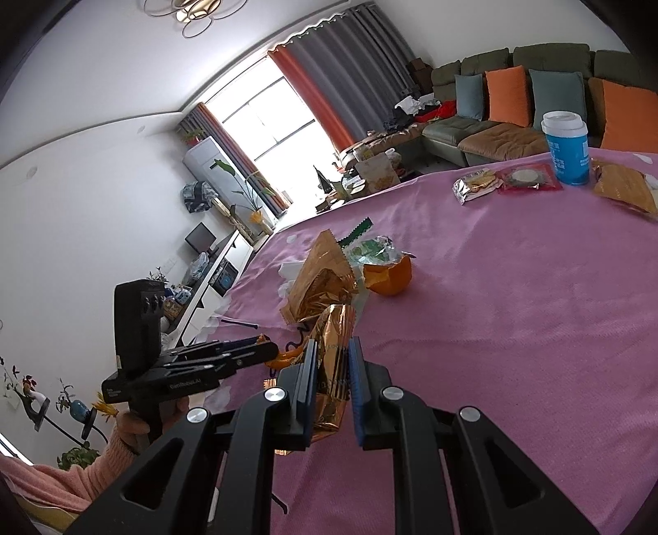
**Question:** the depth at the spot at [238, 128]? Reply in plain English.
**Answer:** It's about 321.1 cm away.

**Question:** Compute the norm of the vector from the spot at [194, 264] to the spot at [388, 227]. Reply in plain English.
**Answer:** Roughly 257.8 cm in a straight line.

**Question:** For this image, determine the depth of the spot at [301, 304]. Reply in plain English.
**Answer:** I'd say 25.1 cm.

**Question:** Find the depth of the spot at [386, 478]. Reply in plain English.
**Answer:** I'd say 11.4 cm.

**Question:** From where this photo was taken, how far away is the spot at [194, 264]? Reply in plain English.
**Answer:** I'd estimate 239.1 cm.

